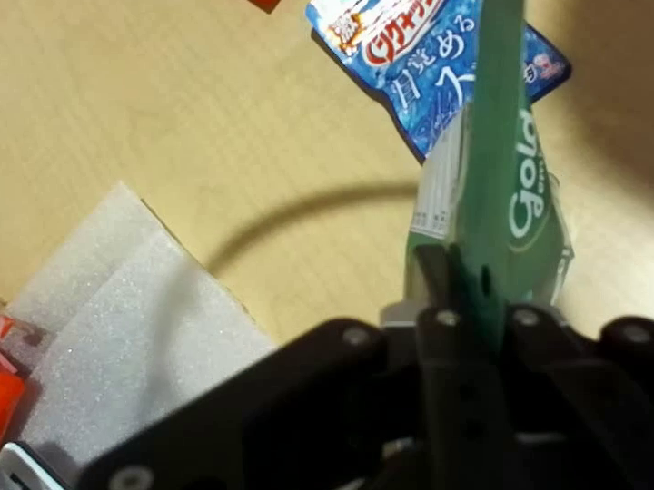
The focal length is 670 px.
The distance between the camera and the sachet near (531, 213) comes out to 6.2 inches.
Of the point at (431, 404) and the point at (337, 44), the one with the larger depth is the point at (337, 44).
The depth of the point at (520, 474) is 3.1 inches.
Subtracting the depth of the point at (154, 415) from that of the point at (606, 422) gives -10.4 inches.
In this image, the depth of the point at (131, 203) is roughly 14.4 inches.
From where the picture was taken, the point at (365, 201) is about 13.9 inches away.
